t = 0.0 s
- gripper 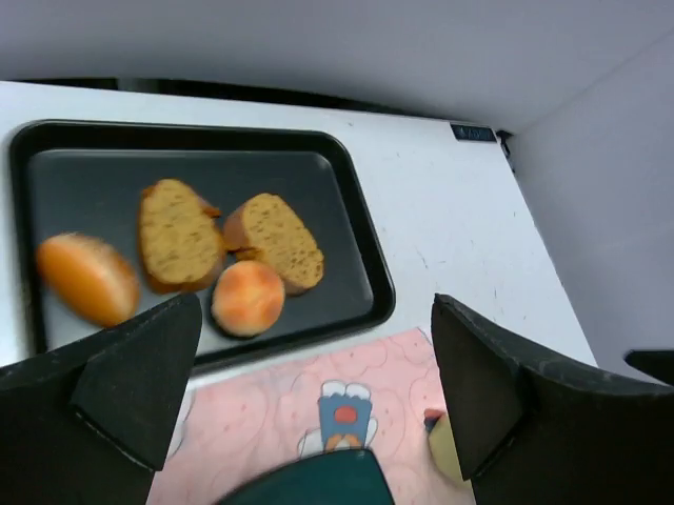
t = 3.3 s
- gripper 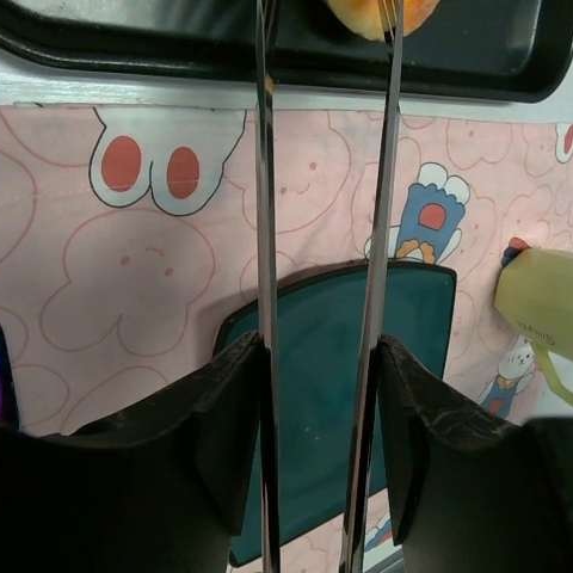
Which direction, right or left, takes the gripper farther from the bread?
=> left
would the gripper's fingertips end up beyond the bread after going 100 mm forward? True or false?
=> false
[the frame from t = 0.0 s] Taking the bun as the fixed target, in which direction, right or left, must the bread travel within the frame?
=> right
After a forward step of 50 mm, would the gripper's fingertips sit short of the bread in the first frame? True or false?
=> true
